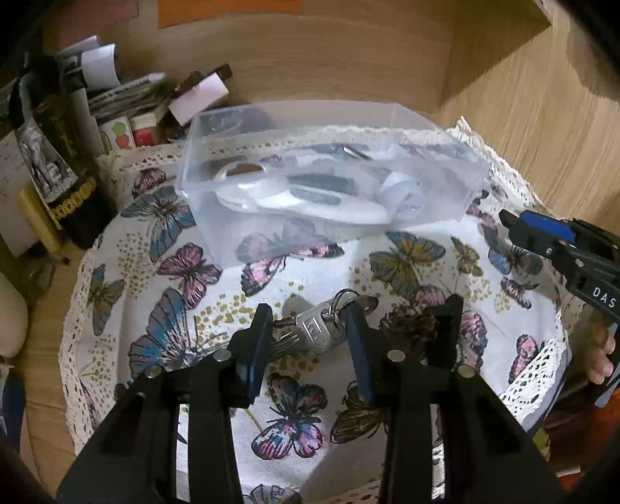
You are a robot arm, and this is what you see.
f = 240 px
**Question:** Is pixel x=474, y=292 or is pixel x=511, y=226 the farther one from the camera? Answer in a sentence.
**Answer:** Comparing pixel x=511, y=226 and pixel x=474, y=292, the more distant object is pixel x=474, y=292.

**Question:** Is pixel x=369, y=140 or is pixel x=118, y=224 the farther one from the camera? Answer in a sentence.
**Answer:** Comparing pixel x=118, y=224 and pixel x=369, y=140, the more distant object is pixel x=369, y=140.

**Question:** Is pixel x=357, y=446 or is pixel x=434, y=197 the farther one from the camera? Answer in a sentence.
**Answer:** Comparing pixel x=434, y=197 and pixel x=357, y=446, the more distant object is pixel x=434, y=197.

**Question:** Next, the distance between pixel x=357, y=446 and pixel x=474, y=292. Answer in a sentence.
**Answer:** The distance from pixel x=357, y=446 to pixel x=474, y=292 is 14.8 centimeters.

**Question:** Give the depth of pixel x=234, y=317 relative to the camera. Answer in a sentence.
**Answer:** The z-distance from the camera to pixel x=234, y=317 is 13.9 centimeters.

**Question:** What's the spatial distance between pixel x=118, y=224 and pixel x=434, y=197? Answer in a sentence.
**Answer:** From pixel x=118, y=224 to pixel x=434, y=197 it is 29.5 centimeters.

